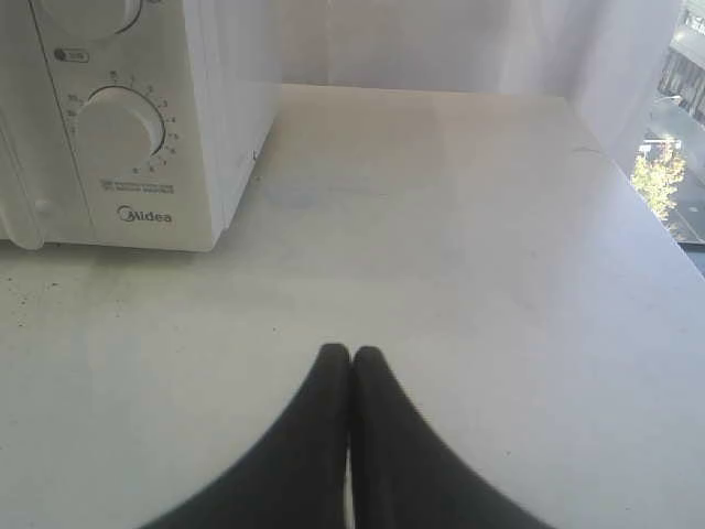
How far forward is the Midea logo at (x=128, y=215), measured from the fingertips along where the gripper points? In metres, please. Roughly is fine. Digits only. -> 0.24
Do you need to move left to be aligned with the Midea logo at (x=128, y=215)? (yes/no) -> yes
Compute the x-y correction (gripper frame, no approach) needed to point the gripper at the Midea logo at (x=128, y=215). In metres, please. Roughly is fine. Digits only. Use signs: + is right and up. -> [-0.14, -0.04]
